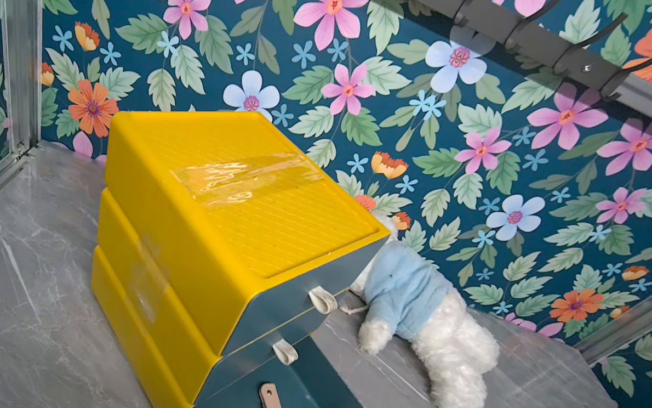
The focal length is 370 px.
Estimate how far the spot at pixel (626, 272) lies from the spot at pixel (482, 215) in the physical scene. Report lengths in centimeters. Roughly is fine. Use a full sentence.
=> The actual distance between the spot at pixel (482, 215) and the spot at pixel (626, 272) is close to 32 cm.
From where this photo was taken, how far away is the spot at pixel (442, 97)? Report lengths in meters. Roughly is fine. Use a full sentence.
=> The spot at pixel (442, 97) has a depth from the camera of 0.63 m.
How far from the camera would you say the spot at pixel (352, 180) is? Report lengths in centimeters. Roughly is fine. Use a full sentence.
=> From where the picture was taken, the spot at pixel (352, 180) is about 68 cm away.
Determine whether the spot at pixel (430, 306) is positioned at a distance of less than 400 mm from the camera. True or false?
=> False
